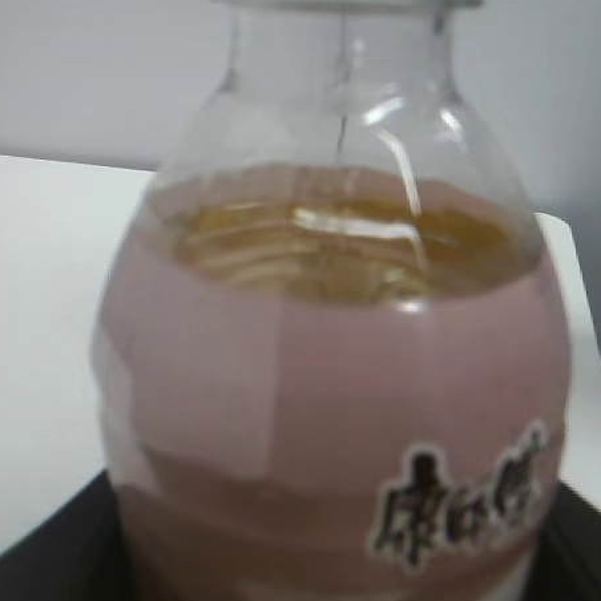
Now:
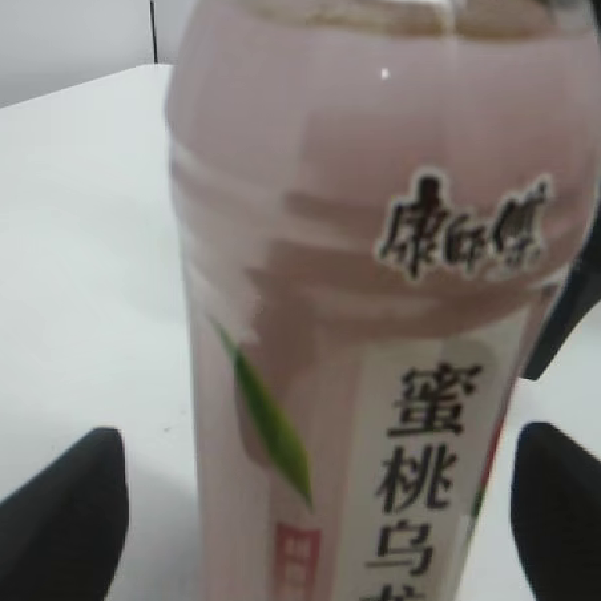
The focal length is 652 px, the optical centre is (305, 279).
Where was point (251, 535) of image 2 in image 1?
out of view
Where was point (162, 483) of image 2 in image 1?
out of view
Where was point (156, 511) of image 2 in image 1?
out of view
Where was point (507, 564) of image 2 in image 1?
out of view
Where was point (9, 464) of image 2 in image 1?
out of view
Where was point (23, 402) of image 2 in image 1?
out of view
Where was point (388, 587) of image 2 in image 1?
out of view
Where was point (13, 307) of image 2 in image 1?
out of view
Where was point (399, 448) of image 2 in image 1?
out of view
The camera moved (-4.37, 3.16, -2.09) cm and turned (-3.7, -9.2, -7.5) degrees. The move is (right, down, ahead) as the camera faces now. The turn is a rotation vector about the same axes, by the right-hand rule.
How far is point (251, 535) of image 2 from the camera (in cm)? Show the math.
In image 1: out of view, so can't triangulate
Estimated depth ≈ 11.0 cm
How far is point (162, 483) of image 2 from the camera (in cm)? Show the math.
In image 1: out of view, so can't triangulate
Estimated depth ≈ 23.5 cm
